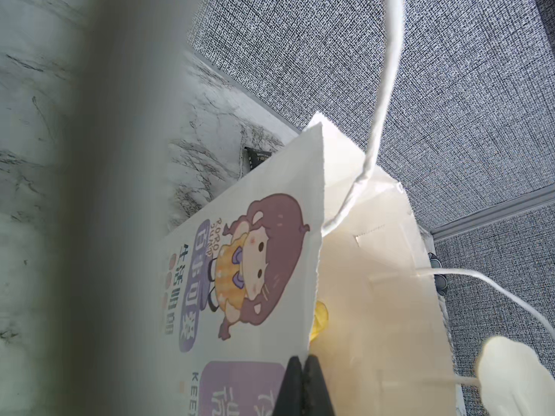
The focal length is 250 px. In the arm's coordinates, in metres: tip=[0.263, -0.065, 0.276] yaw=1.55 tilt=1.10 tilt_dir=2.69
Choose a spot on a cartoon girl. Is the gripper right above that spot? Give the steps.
Cartoon girl: pixel (254, 263)
Going straight down, the gripper lands at: (250, 370)
Gap right in the picture ≈ -0.002 m
Gap up in the picture ≈ 0.046 m
Picture right, in the arm's axes = (cos(yaw), sin(yaw)) = (cos(1.55), sin(1.55)) = (0.021, 1.000)
Picture up, in the arm's axes = (-sin(yaw), cos(yaw)) = (-1.000, 0.021)
Move = gap right * picture right + gap up * picture up = -0.002 * (0.021, 1.000) + 0.046 * (-1.000, 0.021) = (-0.046, -0.001) m
Goal = tip + move = (0.263, -0.065) + (-0.046, -0.001) = (0.217, -0.066) m
Distance to move = sqrt((-0.046)^2 + (-0.001)^2) = 0.046 m
Lined up (within 0.02 m)? 0.046 >= 0.02, so no
